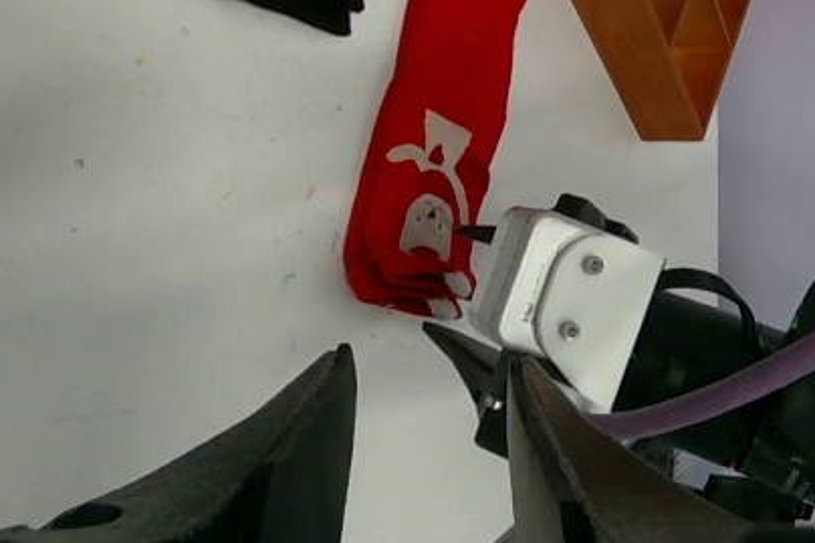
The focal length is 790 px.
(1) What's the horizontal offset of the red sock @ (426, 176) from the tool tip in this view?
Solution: 0.014 meters to the left
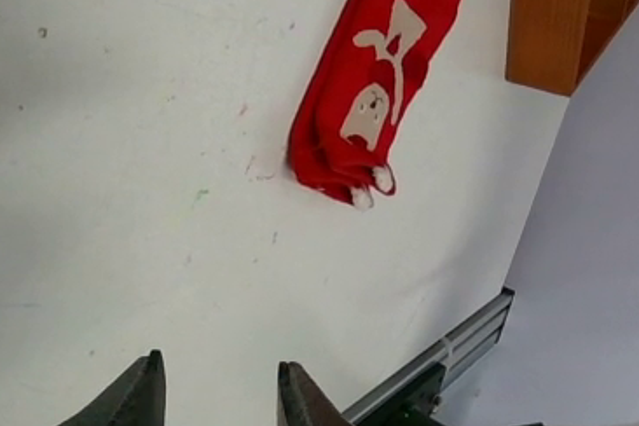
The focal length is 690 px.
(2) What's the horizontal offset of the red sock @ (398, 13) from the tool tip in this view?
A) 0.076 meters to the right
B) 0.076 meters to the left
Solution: A
